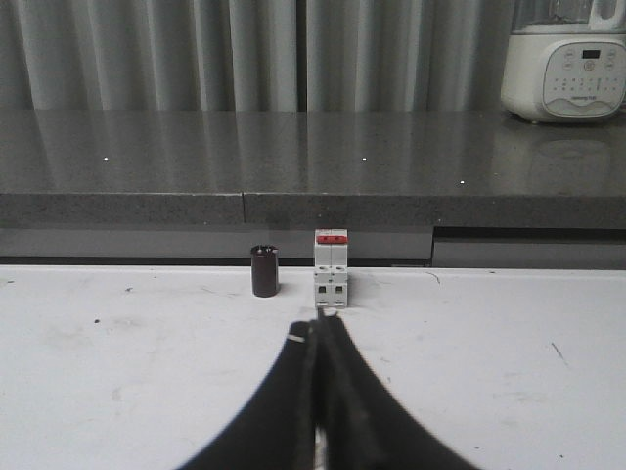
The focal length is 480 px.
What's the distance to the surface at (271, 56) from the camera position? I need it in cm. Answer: Its depth is about 113.8 centimetres.
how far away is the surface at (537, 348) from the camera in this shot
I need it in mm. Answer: About 442 millimetres from the camera.
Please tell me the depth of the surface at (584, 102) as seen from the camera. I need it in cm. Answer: 87.3 centimetres or so.
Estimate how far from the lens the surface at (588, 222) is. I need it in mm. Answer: 547 millimetres or so.
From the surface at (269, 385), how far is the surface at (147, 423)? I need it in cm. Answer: It comes to 32.3 centimetres.
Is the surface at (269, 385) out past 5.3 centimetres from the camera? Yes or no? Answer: Yes.
